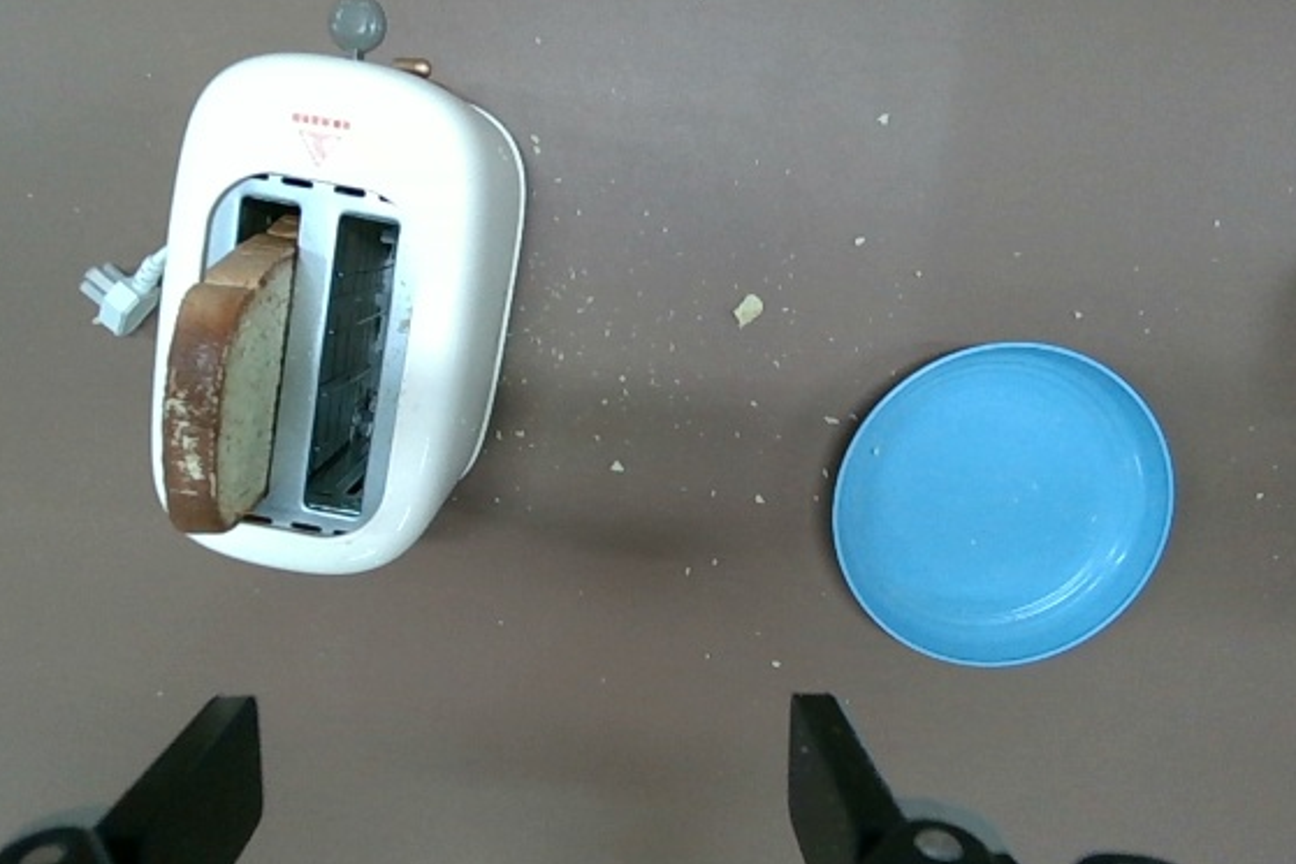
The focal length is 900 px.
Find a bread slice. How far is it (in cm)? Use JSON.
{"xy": [223, 369], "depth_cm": 30.7}
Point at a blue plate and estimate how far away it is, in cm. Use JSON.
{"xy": [1007, 485], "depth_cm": 53.6}
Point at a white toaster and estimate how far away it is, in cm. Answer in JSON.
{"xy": [399, 177], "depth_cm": 36.0}
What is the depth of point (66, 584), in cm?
56.9
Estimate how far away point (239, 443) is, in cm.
33.6
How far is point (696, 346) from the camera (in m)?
0.530
